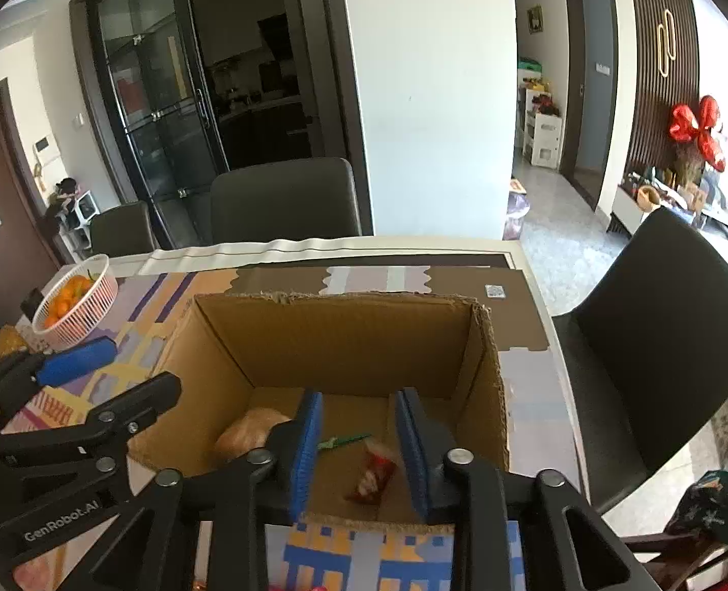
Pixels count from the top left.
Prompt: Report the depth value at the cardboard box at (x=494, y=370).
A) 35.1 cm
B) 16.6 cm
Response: B) 16.6 cm

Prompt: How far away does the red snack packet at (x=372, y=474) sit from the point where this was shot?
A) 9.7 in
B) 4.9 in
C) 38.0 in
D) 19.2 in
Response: A) 9.7 in

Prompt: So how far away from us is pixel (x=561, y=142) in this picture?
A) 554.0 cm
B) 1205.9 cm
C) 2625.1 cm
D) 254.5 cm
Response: D) 254.5 cm

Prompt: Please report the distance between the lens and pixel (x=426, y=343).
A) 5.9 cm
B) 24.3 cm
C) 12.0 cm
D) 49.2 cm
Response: B) 24.3 cm

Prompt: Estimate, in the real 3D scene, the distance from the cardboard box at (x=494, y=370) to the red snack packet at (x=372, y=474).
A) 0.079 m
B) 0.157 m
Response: B) 0.157 m

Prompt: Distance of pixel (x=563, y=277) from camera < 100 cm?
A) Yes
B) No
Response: B) No

